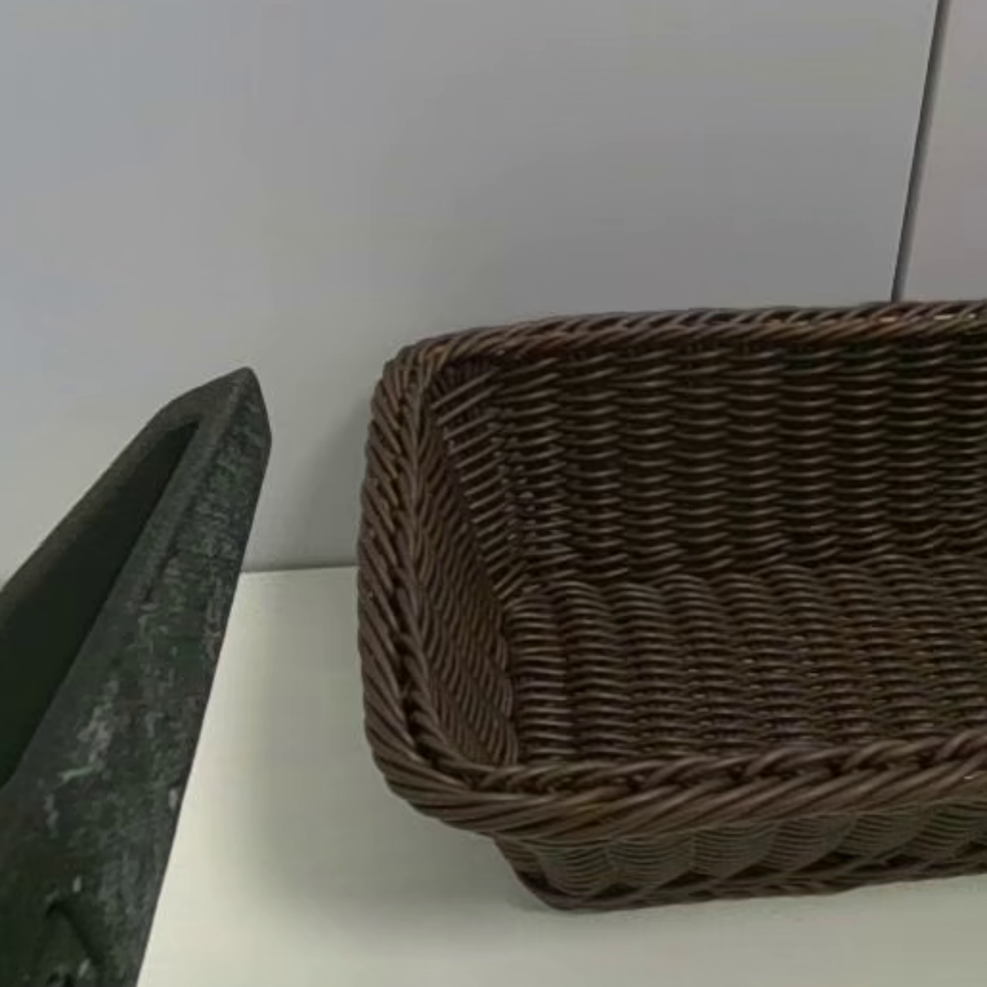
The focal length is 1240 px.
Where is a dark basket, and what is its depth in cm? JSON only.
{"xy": [819, 622], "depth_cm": 45.1}
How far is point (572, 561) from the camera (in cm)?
46.5
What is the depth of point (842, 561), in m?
0.476
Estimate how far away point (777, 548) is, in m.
0.472
